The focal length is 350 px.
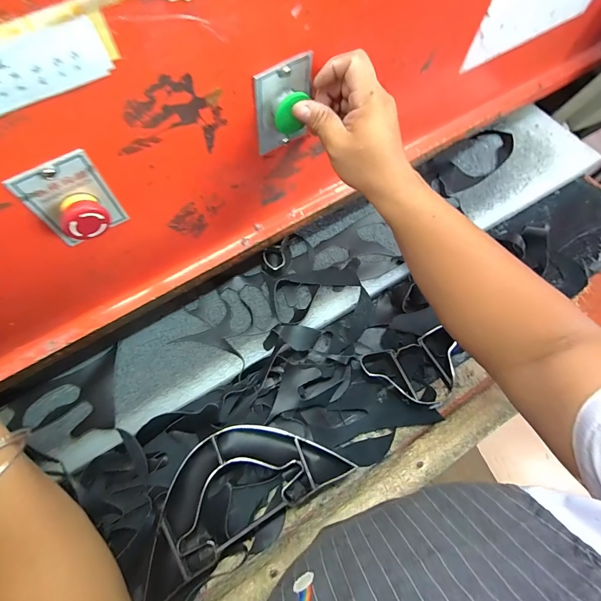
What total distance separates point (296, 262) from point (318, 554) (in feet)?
1.22

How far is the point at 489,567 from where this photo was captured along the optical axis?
216mm

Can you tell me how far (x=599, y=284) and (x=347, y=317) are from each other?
1.264ft

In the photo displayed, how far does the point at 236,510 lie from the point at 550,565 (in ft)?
1.04

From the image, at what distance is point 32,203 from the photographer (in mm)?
261

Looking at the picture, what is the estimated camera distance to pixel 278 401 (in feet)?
1.55

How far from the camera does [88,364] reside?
460mm

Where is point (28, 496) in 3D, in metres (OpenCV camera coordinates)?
(-0.205, 0.147, 0.255)

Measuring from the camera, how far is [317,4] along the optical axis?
0.27m

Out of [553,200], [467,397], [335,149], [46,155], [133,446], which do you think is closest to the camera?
[46,155]

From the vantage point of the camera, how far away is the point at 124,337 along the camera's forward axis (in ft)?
1.56

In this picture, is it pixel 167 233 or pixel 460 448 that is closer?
pixel 167 233

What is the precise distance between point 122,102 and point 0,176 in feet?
0.34

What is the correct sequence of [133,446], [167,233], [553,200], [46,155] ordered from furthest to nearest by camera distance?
[553,200]
[133,446]
[167,233]
[46,155]

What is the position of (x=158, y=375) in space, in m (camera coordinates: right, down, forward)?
(-0.194, 0.100, 0.466)

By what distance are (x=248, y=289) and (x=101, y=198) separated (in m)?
0.26

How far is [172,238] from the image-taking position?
1.295 ft

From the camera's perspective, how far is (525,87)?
606mm

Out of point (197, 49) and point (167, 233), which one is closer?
point (197, 49)

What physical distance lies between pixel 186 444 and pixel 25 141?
38.1 cm

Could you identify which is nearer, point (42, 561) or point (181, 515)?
point (42, 561)

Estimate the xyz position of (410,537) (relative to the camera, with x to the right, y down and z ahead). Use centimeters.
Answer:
(7.2, 15.8, 24.8)

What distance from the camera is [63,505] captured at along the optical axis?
278 mm
